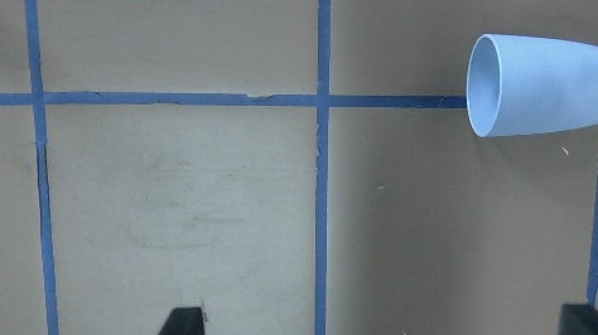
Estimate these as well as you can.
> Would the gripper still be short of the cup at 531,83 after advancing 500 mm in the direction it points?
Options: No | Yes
No
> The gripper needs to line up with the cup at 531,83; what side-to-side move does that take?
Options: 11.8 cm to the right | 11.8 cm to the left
11.8 cm to the right
